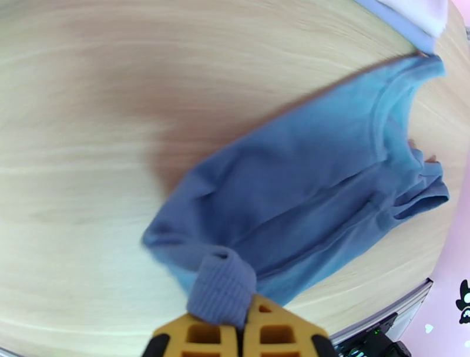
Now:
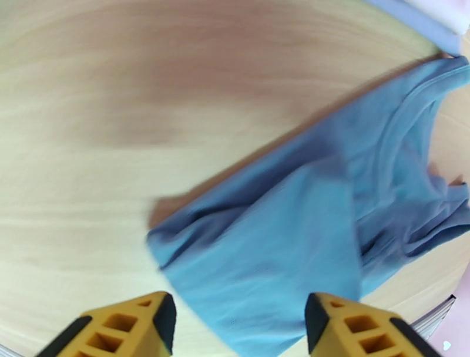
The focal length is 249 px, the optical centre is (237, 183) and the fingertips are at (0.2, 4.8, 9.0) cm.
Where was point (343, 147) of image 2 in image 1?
[345, 112]
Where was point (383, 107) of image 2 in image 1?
[374, 85]
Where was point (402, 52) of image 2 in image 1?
[388, 48]
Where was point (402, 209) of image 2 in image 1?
[388, 173]
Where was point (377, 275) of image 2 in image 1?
[370, 234]
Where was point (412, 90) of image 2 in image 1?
[395, 76]
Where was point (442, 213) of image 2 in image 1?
[420, 183]
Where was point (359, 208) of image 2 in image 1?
[361, 160]
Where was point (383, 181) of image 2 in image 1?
[378, 141]
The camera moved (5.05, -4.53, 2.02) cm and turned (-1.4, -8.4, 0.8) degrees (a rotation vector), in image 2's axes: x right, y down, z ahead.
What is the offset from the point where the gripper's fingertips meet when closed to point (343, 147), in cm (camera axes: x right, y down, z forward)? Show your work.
Match in image 1: (345, 112)
Lens distortion: too large to triangulate
Depth by eye ≈ 16.0 cm
Right of the camera ≈ 7.4 cm
Down from the camera ≈ -2.6 cm
From the fingertips = (right, down, depth) - fingertips = (7.4, -2.6, 16.0) - (0.2, 4.8, 9.0) = (7.2, -7.4, 7.0) cm
If I closed now, would that point be between the fingertips? no
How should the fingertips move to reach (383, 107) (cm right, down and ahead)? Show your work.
Match in image 1: (374, 85)
Lens distortion: too large to triangulate
Depth by eye ≈ 15.4 cm
Right of the camera ≈ 11.0 cm
Down from the camera ≈ -5.7 cm
From the fingertips = (right, down, depth) - fingertips = (11.0, -5.7, 15.4) - (0.2, 4.8, 9.0) = (10.8, -10.5, 6.4) cm
If I closed now, would that point be between the fingertips? no
